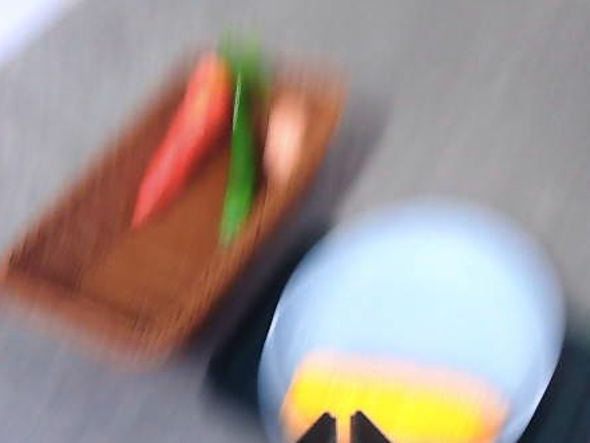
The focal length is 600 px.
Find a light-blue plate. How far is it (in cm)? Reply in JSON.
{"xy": [434, 283], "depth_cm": 47.1}
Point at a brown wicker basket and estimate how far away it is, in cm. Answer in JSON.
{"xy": [137, 292], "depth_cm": 51.8}
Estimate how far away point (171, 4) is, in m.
0.835
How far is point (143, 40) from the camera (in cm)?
79.5
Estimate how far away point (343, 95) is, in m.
0.657
